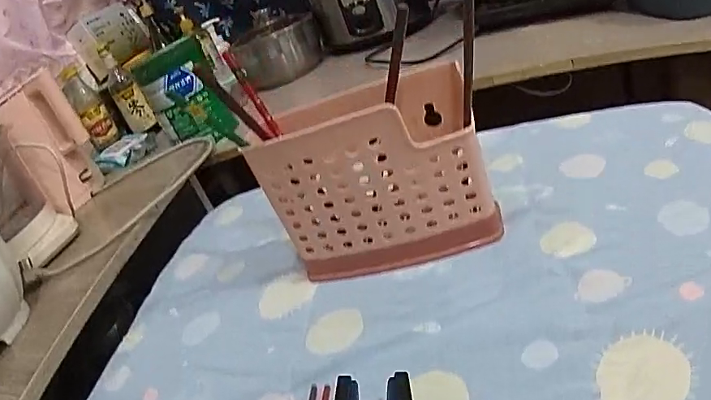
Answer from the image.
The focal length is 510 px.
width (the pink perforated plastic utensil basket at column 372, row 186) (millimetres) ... 178
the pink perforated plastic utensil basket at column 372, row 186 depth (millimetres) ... 397
